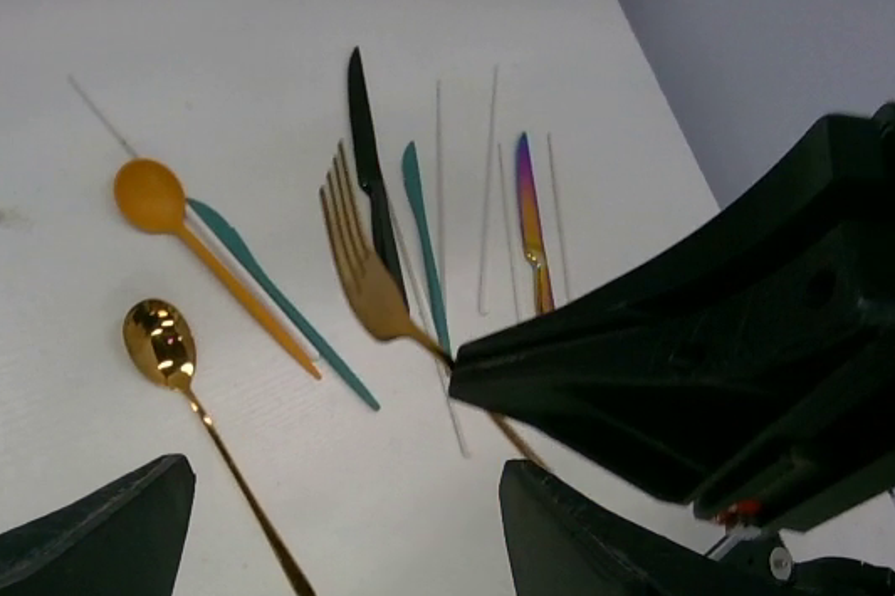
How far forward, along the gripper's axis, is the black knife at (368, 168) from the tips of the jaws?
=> 0.35 meters
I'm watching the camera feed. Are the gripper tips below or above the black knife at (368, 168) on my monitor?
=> below
